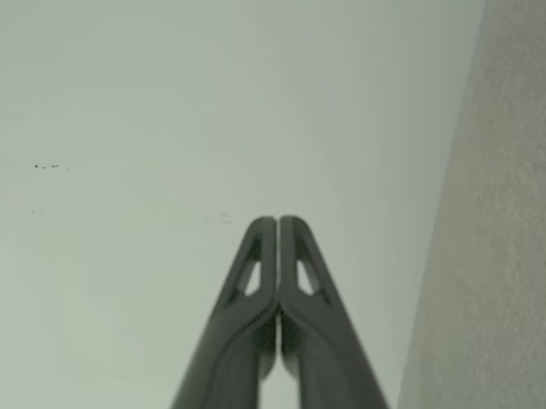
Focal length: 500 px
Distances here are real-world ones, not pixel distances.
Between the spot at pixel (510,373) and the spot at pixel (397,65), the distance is 33cm.
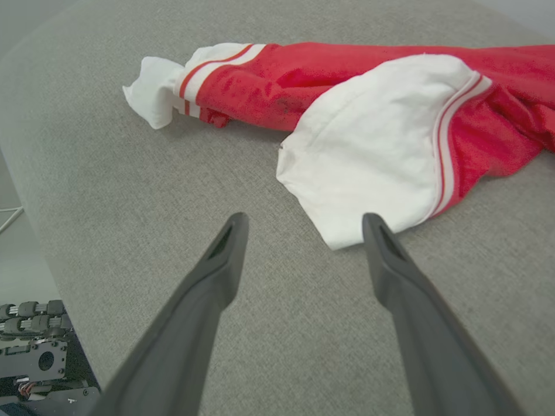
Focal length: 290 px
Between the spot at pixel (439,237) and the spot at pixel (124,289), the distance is 23cm.
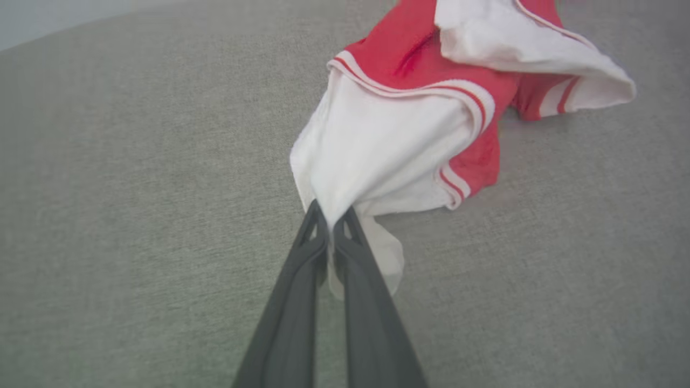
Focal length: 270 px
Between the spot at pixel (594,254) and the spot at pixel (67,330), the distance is 27cm.
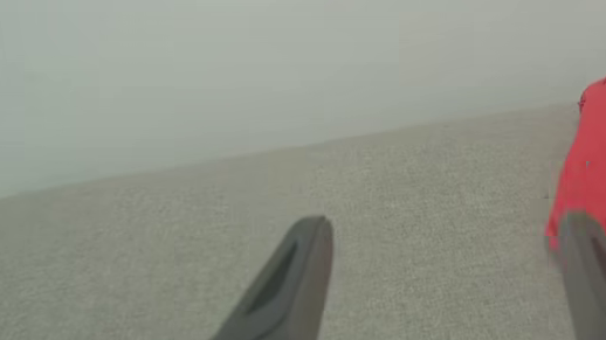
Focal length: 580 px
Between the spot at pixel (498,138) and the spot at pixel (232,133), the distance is 32cm.
